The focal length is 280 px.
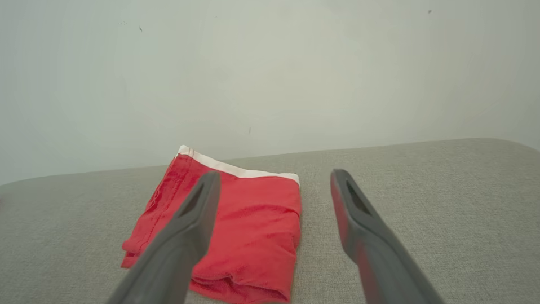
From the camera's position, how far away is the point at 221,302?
218 mm

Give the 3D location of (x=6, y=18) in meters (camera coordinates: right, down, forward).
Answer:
(-0.580, -0.294, 0.614)

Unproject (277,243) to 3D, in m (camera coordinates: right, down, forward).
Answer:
(0.006, 0.079, 0.229)

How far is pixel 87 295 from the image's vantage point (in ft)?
0.806

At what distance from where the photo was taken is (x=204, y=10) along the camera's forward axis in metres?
0.555

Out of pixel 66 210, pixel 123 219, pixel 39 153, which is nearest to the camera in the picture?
pixel 123 219

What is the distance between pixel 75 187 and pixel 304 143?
449mm

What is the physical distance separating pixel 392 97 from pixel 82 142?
0.747 meters

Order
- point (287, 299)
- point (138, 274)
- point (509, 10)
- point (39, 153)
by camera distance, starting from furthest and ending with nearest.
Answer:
point (39, 153) > point (509, 10) > point (287, 299) > point (138, 274)

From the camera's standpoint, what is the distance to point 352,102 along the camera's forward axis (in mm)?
580

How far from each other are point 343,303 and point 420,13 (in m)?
0.535

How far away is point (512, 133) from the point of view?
553mm

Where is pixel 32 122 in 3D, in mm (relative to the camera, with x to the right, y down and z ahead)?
(-596, -74, 700)

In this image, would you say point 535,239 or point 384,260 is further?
point 535,239

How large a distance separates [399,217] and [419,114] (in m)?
0.381

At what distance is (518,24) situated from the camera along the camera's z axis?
1.586ft

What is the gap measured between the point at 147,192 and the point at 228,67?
31.2 centimetres

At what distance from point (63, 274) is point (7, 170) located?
0.728 metres

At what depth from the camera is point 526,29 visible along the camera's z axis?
484 millimetres

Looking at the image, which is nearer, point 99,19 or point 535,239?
point 535,239

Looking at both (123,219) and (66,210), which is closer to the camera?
(123,219)

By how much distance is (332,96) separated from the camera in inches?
22.86

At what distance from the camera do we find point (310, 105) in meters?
0.594
